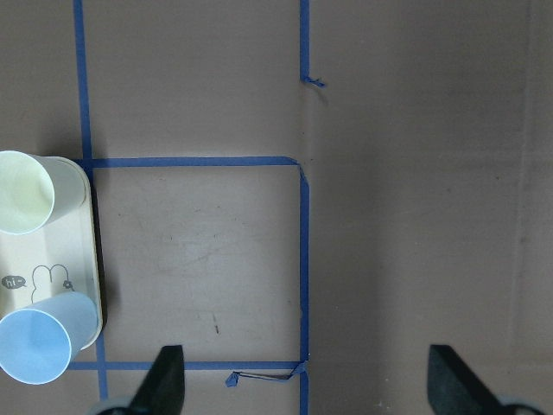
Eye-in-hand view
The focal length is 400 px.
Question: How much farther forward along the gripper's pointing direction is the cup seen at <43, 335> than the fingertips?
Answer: Along the gripper's pointing direction, the cup seen at <43, 335> lies ahead of the fingertips by 10.6 in.

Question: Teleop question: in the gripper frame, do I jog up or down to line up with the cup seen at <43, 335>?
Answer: For pointing at the cup seen at <43, 335>, the required vertical shift in gripper coordinates is down.

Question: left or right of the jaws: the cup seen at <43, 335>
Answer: To bring the tool in line with the cup seen at <43, 335>, nudge it left.

